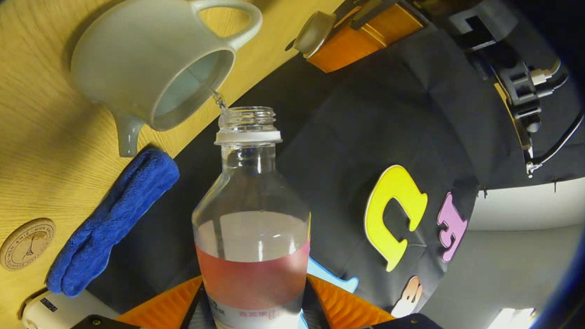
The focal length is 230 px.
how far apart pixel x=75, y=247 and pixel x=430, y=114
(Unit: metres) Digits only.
0.99
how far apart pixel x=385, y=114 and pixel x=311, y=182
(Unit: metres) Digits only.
0.35
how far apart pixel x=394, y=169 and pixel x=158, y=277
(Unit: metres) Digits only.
0.71
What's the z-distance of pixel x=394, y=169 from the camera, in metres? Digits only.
0.63
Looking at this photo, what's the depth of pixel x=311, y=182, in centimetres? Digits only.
54
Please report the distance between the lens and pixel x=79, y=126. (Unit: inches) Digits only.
5
